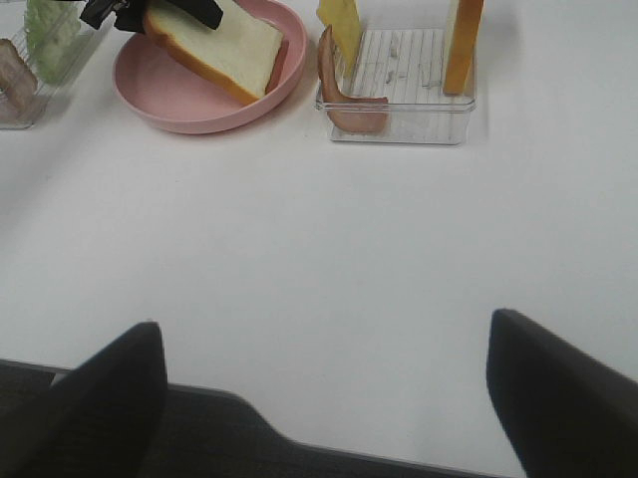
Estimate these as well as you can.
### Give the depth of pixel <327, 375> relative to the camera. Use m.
0.335 m

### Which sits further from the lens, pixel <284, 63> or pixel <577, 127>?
Pixel <284, 63>

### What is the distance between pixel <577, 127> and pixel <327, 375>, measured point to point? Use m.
0.298 m

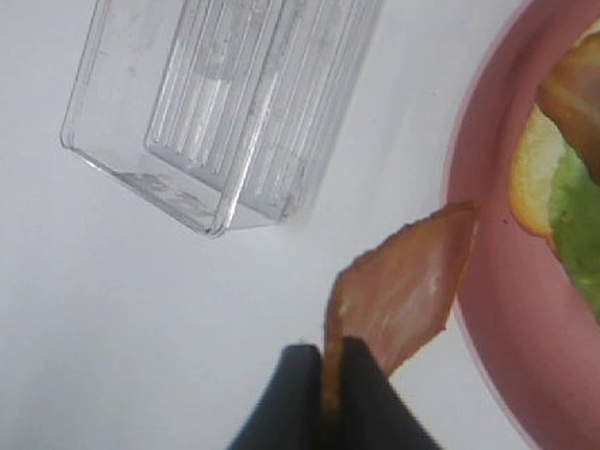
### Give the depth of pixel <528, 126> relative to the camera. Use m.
0.247 m

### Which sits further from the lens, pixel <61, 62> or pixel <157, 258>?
Pixel <61, 62>

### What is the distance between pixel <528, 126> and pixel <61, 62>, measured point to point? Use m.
0.343 m

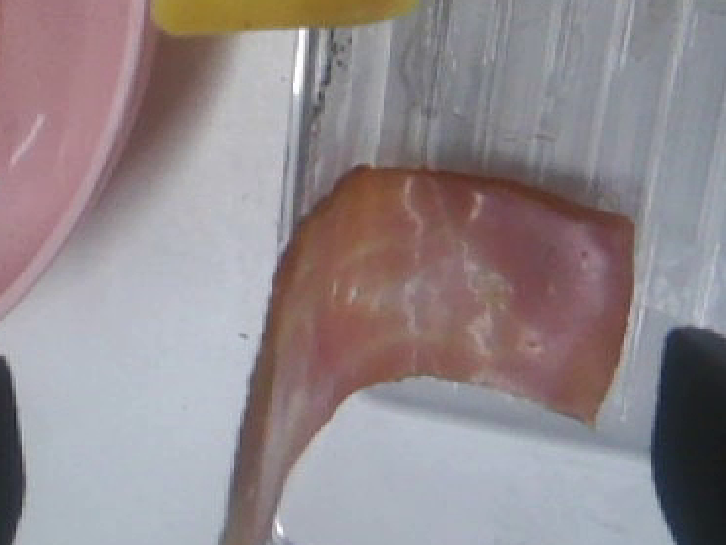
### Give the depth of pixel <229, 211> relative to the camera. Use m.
0.198 m

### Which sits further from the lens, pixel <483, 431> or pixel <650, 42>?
Pixel <483, 431>

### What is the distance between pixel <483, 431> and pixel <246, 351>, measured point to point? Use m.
0.051 m

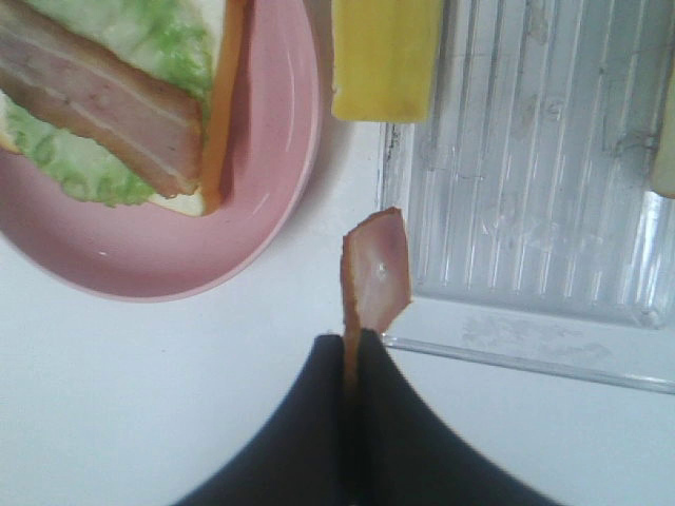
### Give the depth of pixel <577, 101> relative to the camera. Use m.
0.219 m

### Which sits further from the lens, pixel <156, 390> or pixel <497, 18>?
Pixel <156, 390>

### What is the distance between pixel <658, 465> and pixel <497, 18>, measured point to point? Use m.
0.214 m

